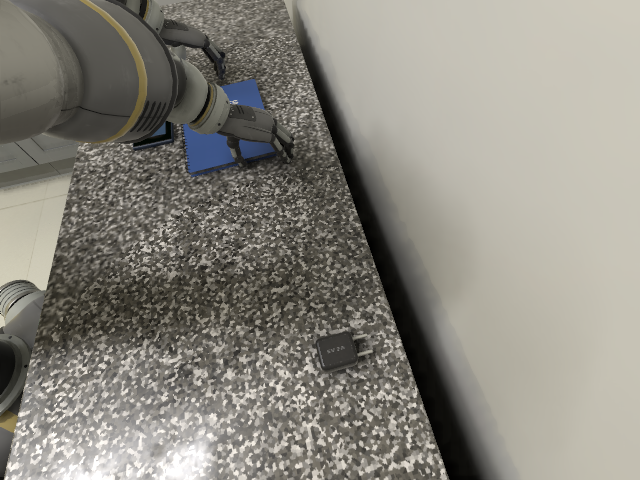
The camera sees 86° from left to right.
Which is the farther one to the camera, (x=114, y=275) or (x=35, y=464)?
(x=114, y=275)

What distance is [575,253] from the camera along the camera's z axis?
0.21m

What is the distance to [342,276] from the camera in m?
0.45

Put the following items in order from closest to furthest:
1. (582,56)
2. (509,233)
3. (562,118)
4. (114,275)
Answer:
(582,56)
(562,118)
(509,233)
(114,275)

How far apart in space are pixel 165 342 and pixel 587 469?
42.3 cm

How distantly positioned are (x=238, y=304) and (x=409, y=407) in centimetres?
23.6

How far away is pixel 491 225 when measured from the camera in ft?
0.94

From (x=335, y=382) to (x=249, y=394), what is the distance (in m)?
0.10

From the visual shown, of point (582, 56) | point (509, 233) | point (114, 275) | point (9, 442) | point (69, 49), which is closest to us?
point (582, 56)

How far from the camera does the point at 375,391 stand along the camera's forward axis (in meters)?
0.38

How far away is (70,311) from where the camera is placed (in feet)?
1.48

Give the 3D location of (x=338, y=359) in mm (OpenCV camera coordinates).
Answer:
(20, 131, 375)

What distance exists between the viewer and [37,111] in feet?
0.63

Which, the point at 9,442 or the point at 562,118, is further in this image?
the point at 9,442

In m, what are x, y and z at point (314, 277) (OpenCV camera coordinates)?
(-0.007, 0.050, 0.454)

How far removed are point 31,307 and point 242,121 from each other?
77.4 cm

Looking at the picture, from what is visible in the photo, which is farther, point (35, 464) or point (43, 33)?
point (35, 464)

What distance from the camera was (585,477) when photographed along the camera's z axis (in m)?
0.25

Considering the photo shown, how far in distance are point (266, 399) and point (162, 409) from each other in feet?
0.38

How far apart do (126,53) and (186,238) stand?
0.29 m

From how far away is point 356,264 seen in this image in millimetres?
461

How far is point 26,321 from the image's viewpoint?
80.1 centimetres

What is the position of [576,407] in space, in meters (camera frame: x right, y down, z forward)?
(0.180, 0.118, 0.240)
